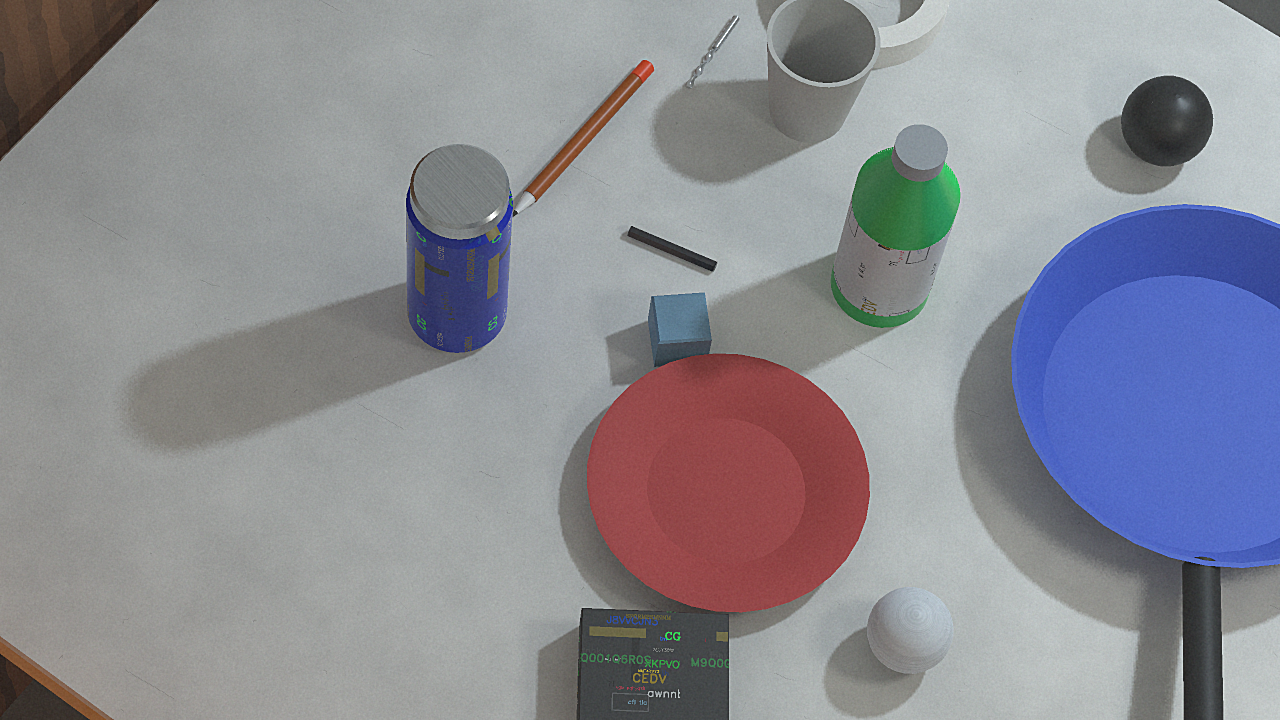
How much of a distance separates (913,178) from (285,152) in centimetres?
40.4

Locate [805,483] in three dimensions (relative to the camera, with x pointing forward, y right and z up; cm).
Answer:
(164.1, 9.7, -7.3)

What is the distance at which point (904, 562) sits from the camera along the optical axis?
1.627 meters

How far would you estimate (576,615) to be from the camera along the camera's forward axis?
62.90 inches

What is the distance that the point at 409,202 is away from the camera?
5.119 ft

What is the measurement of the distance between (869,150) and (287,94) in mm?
367

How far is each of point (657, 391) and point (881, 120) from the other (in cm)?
25.0

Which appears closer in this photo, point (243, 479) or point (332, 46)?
point (243, 479)

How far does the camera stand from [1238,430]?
1.677m

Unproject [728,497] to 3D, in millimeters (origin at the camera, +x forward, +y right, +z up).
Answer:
(1634, 52, -81)

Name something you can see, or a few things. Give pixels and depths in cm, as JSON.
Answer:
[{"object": "cup", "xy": [820, 56], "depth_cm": 175.3}, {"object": "jar", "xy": [458, 247], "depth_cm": 155.1}]

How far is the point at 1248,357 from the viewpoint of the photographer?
5.579ft

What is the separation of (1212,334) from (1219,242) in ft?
0.186

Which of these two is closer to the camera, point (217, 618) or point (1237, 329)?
point (217, 618)

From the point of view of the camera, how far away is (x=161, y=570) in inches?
62.70

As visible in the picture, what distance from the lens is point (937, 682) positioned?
1.594 meters

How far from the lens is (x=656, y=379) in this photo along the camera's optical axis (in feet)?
5.417
